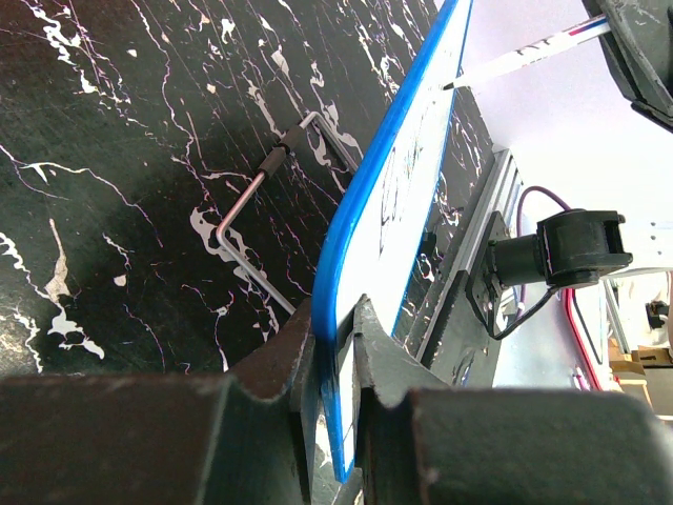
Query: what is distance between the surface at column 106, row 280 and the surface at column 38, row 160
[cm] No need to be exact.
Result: It comes to 6 cm.
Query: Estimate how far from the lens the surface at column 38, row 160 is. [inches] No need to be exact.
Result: 7 in, roughly.
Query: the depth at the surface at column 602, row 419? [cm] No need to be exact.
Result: The camera is 3 cm from the surface at column 602, row 419.
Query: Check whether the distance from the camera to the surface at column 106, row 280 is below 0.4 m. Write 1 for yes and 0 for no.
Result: 1
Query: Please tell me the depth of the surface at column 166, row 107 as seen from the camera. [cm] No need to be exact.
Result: It's roughly 23 cm from the lens.
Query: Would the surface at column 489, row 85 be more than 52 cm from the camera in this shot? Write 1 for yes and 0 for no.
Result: 1
